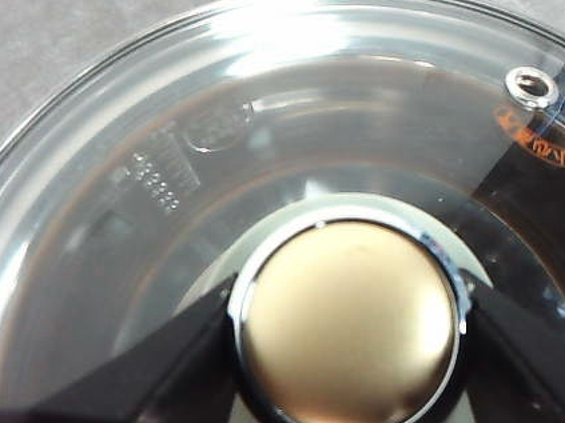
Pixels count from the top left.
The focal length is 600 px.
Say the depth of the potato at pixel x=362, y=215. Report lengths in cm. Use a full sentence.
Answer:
I'd need a view that shows the potato, and this one doesn't.
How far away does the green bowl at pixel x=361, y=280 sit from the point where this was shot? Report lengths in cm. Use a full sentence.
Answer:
No green bowl in view, so I can't say.
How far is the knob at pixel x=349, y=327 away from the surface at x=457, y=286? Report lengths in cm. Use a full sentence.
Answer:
The knob at pixel x=349, y=327 and the surface at x=457, y=286 are 2.2 centimetres apart.
